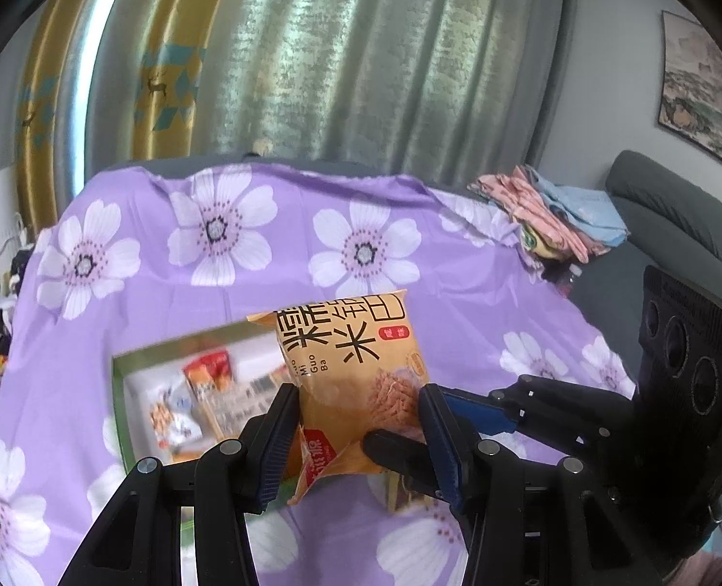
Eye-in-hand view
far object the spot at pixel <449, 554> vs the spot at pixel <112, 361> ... the spot at pixel <112, 361>
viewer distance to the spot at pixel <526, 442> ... 33.0 centimetres
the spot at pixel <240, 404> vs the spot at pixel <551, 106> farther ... the spot at pixel <551, 106>
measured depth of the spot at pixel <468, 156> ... 113.7 centimetres
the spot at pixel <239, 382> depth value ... 33.3 centimetres
